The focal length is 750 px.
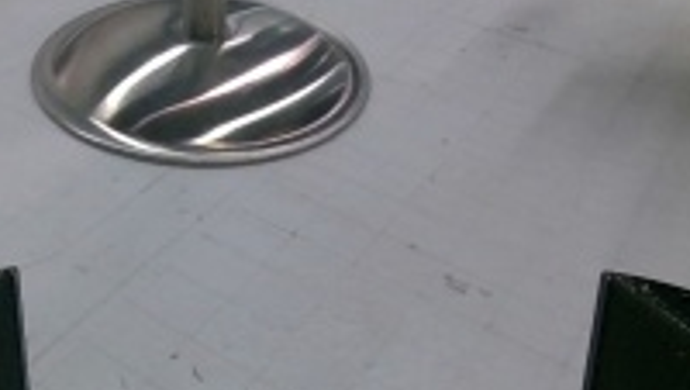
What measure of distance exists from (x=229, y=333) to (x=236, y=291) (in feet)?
0.06

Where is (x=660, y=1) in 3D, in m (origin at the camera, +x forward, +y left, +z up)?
(0.472, -0.177, 0.108)

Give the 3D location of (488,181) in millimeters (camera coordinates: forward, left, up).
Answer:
(306, -54, 5)

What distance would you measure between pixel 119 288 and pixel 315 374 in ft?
0.22

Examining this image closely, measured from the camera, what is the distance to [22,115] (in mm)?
295

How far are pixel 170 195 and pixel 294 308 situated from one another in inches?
2.72

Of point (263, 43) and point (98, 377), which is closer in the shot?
point (98, 377)

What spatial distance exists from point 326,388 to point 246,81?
6.25 inches

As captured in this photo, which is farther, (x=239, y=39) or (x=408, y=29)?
(x=408, y=29)

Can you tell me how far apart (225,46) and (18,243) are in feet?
0.47

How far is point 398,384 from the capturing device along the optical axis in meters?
0.22

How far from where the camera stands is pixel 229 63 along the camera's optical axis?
1.084ft

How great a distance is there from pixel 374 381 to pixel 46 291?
4.11 inches

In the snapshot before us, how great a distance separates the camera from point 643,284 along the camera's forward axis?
9.8 cm

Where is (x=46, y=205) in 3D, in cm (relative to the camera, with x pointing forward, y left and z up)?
(25.3, 10.5, -0.3)

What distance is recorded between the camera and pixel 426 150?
316mm

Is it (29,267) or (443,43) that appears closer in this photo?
(29,267)

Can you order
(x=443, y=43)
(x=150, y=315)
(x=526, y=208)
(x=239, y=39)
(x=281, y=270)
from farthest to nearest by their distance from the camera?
(x=443, y=43), (x=239, y=39), (x=526, y=208), (x=281, y=270), (x=150, y=315)

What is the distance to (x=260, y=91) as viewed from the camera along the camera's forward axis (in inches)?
12.65

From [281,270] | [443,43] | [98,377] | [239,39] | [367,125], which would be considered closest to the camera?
[98,377]

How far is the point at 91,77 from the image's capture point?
312 millimetres

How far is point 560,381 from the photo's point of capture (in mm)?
228

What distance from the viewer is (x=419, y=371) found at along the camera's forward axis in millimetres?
222
